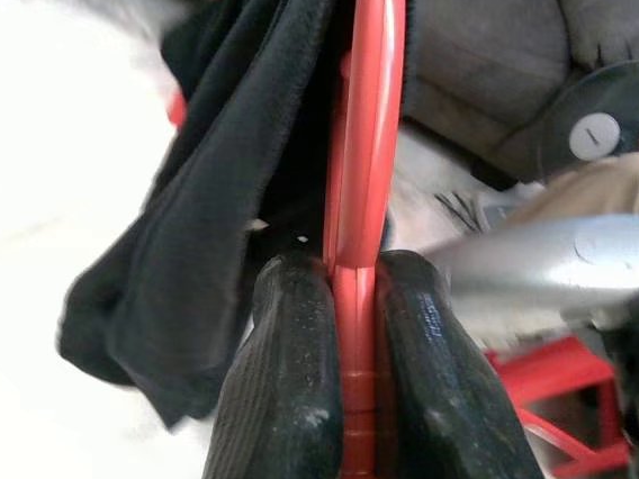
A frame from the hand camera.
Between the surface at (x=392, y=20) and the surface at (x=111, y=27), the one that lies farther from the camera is the surface at (x=111, y=27).
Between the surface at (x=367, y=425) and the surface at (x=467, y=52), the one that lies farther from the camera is the surface at (x=467, y=52).
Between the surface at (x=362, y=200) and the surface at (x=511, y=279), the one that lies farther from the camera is the surface at (x=511, y=279).
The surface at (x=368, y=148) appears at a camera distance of 0.076 m.
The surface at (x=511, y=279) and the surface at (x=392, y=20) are 0.292 m apart.
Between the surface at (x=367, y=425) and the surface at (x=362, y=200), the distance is 0.037 m.
